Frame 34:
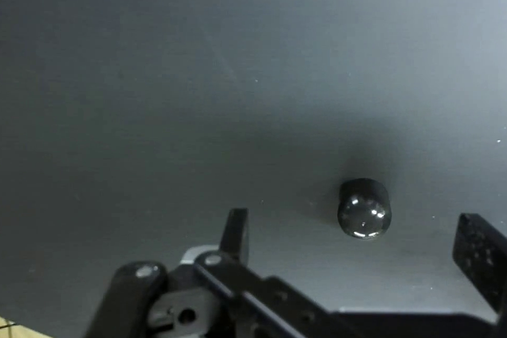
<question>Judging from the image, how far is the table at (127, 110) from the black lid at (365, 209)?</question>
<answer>276 millimetres</answer>
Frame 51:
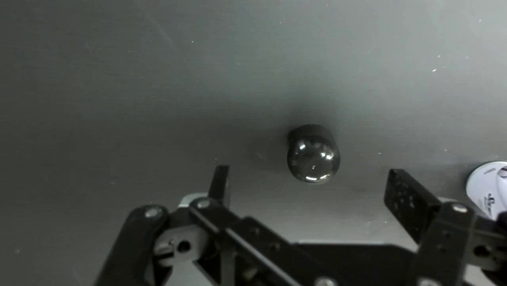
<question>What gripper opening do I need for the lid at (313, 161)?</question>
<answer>48 millimetres</answer>
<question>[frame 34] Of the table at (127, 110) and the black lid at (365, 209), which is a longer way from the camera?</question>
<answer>the table</answer>
